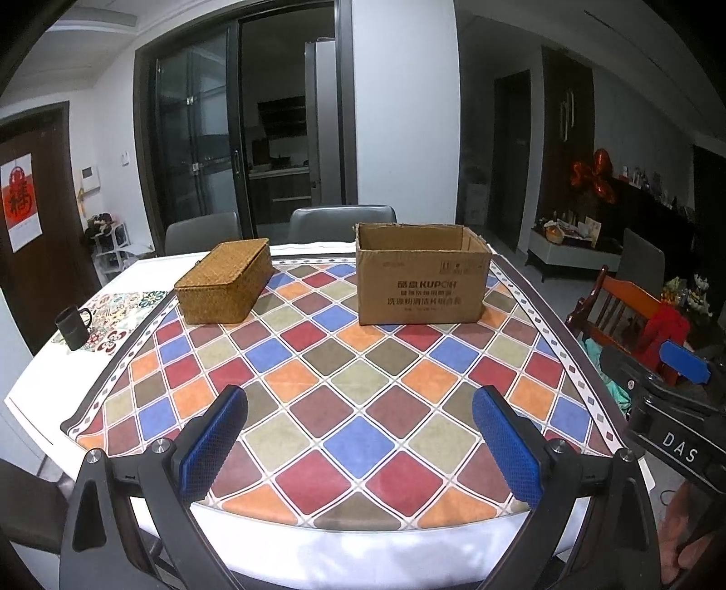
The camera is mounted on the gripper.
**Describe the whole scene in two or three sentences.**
A table with a colourful diamond-patterned covering stands in a home, with a couple of containers and a mug on it. Black gripper arms with blue pads reach in from the bottom of the view. Behind the table are chairs, a dark-framed sliding glass door and other furnishings.

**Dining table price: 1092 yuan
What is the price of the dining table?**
1092 yuan

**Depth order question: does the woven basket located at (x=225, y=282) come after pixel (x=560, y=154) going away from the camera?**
Nope.

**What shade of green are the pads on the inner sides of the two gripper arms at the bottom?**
They're blue, not green.

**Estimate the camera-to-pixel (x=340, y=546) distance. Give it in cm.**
20.3 cm.

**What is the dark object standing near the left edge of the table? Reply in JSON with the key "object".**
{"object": "mug"}

